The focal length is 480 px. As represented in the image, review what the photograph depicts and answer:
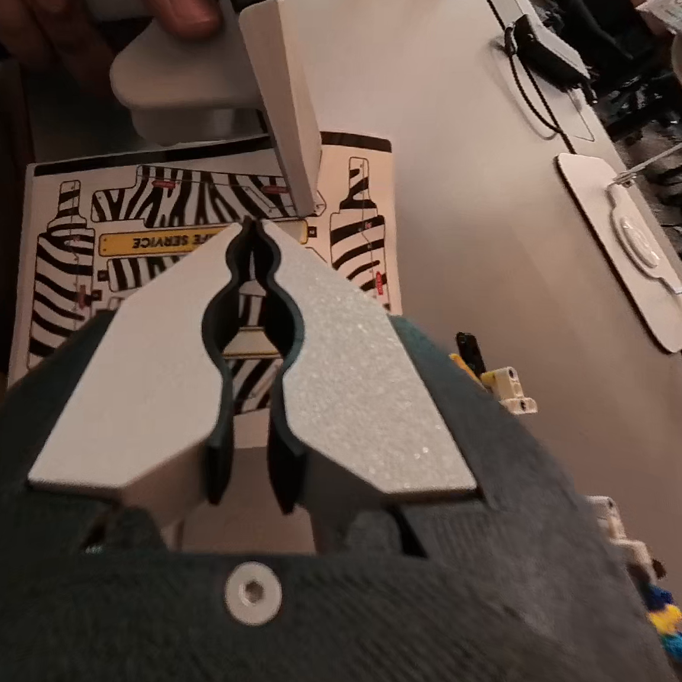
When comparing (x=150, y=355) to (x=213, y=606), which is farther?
(x=150, y=355)

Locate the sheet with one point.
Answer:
[68,250]

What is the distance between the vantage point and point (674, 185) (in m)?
4.072

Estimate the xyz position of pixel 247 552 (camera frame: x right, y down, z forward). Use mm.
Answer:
(-35, 74, 183)

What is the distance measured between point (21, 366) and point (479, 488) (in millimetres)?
140

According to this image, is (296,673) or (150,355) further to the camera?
(150,355)

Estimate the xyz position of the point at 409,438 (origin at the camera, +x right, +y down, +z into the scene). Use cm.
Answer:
(0.9, 1.4, 7.7)

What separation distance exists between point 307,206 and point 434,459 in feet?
0.322

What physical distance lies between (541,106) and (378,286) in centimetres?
53.9

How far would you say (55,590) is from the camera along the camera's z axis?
0.050 meters

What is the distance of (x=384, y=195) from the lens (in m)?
0.169

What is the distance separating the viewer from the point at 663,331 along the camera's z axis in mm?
535

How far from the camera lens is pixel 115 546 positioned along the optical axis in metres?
0.058

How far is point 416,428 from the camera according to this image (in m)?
0.078

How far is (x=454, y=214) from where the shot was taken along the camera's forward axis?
360mm

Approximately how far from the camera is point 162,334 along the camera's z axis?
0.281 feet

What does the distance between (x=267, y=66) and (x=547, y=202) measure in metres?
0.414
